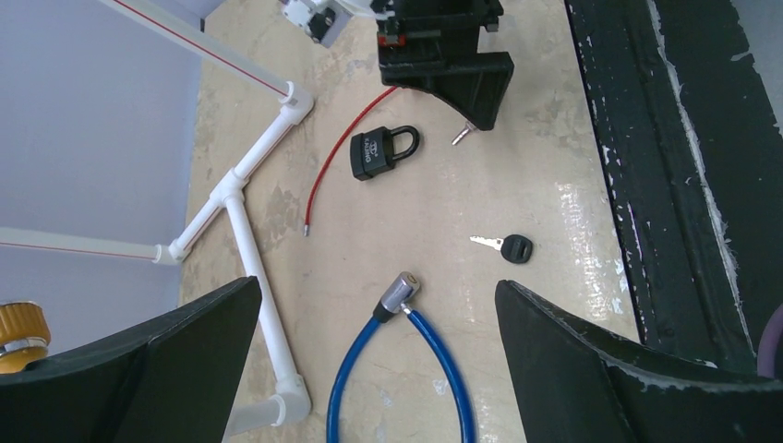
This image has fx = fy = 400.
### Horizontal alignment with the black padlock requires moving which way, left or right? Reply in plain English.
Relative to the end effector, the black padlock falls on the left.

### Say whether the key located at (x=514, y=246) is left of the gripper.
No

